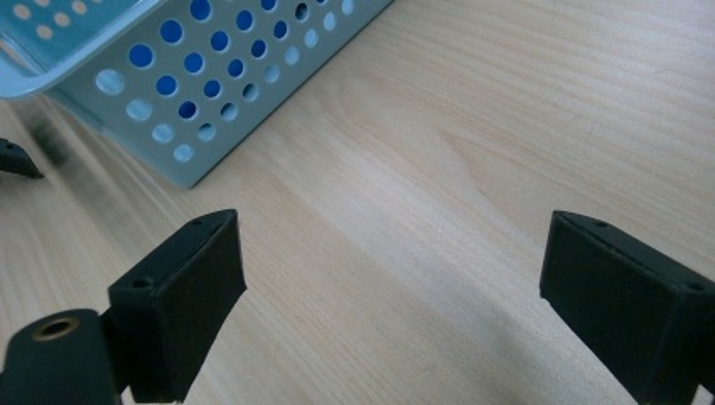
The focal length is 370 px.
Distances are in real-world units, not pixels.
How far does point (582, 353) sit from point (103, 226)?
228 millimetres

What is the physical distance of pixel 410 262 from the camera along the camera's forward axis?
6.02 inches

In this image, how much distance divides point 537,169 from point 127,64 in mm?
171

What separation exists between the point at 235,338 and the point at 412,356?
0.073m

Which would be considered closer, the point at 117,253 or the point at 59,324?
the point at 59,324

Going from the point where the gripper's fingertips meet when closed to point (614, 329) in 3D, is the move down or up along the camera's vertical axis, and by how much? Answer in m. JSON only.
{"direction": "down", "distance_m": 0.019}

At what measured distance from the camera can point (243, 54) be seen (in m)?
0.171

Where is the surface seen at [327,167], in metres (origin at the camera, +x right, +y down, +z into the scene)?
(-0.014, -0.017, 0.183)

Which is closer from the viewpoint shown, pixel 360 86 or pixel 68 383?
pixel 68 383

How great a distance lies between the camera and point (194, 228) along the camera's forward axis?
0.272ft

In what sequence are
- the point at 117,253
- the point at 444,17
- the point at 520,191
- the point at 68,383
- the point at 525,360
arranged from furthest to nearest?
1. the point at 444,17
2. the point at 117,253
3. the point at 520,191
4. the point at 525,360
5. the point at 68,383

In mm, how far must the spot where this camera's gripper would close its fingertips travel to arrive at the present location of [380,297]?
48

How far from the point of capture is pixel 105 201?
0.203m

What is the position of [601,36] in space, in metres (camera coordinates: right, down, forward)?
(0.126, -0.085, 0.187)

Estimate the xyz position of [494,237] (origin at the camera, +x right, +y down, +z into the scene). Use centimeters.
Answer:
(5.7, 1.4, 15.1)

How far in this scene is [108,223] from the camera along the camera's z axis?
195mm

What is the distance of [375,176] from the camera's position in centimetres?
17.6

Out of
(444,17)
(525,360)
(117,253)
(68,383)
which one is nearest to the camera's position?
(68,383)

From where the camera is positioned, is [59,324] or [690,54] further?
[690,54]

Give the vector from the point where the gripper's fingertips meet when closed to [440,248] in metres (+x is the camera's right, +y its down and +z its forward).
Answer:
(0.026, 0.013, 0.041)

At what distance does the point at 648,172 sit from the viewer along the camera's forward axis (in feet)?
0.492

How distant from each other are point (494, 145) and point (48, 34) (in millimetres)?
317

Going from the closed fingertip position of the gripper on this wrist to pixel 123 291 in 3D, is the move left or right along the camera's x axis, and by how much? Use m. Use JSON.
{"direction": "left", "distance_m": 0.047}

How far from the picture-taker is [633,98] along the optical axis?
6.58 inches

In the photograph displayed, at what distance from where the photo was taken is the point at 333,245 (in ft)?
0.536

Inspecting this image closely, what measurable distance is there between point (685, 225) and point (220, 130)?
0.670ft

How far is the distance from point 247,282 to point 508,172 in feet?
0.414
